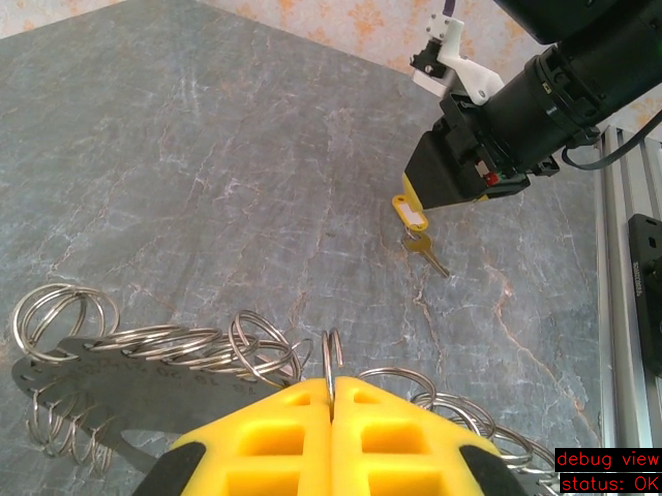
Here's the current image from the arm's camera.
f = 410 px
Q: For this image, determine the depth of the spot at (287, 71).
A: Roughly 21.1 inches from the viewpoint.
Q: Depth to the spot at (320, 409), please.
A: Approximately 3.0 inches.
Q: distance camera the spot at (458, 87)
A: Around 11.9 inches.
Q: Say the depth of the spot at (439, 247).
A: The camera is 14.2 inches from the spot at (439, 247).
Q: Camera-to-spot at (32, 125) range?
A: It's about 15.2 inches away.
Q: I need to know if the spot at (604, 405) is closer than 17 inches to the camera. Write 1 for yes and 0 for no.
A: 1
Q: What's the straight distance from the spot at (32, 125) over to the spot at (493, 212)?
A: roughly 18.0 inches
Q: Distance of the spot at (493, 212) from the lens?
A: Roughly 16.0 inches.
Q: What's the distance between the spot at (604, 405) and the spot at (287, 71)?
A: ~19.4 inches
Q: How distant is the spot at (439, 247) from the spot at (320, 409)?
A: Somewhere around 12.0 inches.
